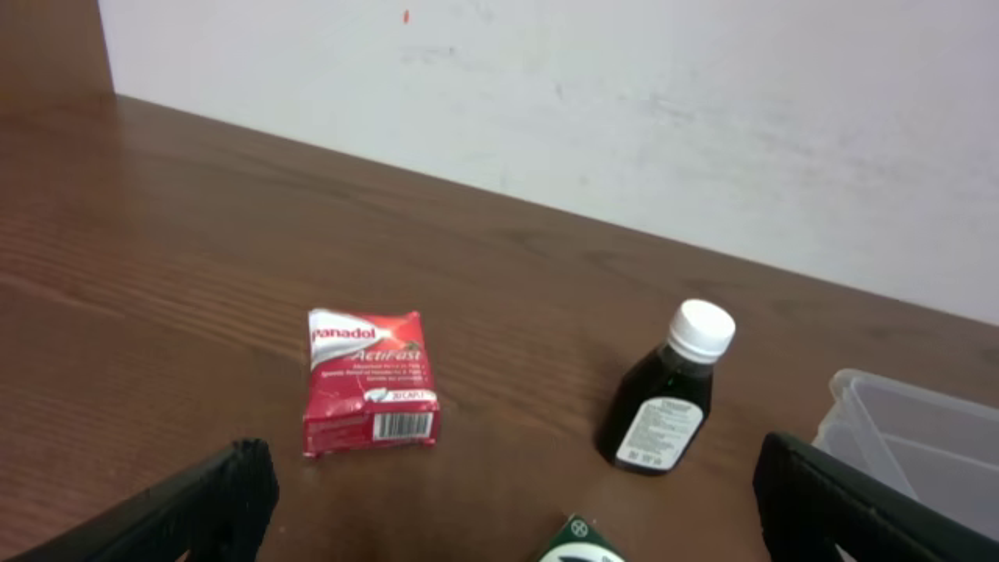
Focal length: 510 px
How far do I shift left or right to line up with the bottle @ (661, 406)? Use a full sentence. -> Taken left-right from the claw, the bottle @ (661, 406) is located 8.6 cm right.
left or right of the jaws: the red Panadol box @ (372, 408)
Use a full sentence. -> In the photo, the red Panadol box @ (372, 408) is found to the left of the gripper.
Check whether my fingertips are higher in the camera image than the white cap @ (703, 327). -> No.
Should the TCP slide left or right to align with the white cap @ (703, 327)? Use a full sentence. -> The lateral correction needed for the white cap @ (703, 327) is to the right.
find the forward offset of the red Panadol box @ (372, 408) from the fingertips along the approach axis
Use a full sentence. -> The approach depth from the fingertips to the red Panadol box @ (372, 408) is about 13.8 cm.
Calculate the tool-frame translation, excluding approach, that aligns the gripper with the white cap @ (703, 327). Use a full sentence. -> Aligning the claw with the white cap @ (703, 327) in the tool frame takes 10.1 cm right and 6.1 cm down.
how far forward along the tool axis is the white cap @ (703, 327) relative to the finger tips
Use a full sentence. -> The along-axis distance from the fingertips to the white cap @ (703, 327) works out to 14.9 cm.
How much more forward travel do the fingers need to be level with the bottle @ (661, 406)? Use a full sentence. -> Looking down the gripper's axis, the fingertips are behind the bottle @ (661, 406) by 14.8 cm.
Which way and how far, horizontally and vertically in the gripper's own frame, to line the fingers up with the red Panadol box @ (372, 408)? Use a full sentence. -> The alignment correction needed for the red Panadol box @ (372, 408) in the gripper frame is 6.8 cm left and 10.4 cm down.
